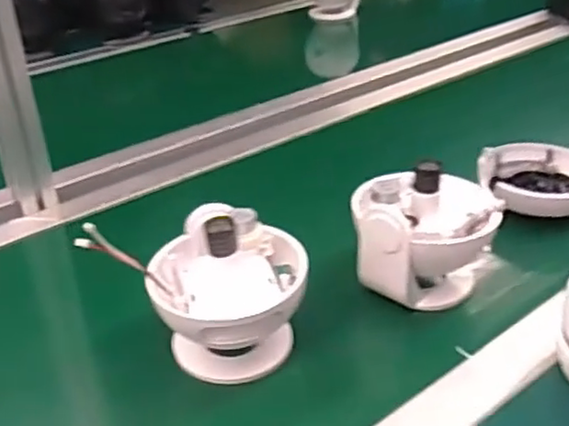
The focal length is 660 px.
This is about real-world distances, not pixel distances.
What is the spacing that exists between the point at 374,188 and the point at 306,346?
0.422m

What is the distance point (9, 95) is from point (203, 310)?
0.352 meters

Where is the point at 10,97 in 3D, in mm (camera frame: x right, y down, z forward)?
(-280, -118, 659)

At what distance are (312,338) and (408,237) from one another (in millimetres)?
427

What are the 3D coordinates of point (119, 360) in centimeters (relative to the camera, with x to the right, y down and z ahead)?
(-21.9, 19.6, 86.4)

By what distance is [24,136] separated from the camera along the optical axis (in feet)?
2.226

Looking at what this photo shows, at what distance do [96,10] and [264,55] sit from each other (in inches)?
18.00

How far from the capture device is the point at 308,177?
895mm

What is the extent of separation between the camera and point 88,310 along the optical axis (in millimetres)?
824

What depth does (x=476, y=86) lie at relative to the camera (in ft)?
3.274

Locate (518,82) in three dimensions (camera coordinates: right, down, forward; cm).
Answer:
(35.7, -20.0, 102.1)

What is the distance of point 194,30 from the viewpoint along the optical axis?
1.370m

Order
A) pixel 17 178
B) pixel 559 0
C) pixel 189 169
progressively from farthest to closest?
pixel 559 0
pixel 189 169
pixel 17 178

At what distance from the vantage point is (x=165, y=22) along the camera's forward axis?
4.709ft

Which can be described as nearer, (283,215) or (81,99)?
(283,215)

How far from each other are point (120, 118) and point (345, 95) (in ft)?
2.096

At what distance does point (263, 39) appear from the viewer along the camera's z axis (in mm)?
1700

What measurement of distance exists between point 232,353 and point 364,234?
0.144 metres

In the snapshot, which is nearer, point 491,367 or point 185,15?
point 491,367

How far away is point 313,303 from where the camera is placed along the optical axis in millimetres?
904

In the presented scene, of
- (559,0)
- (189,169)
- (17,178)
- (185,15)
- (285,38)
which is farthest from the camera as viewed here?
(285,38)

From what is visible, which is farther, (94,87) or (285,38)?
(285,38)

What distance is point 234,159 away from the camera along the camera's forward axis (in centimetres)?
85.9
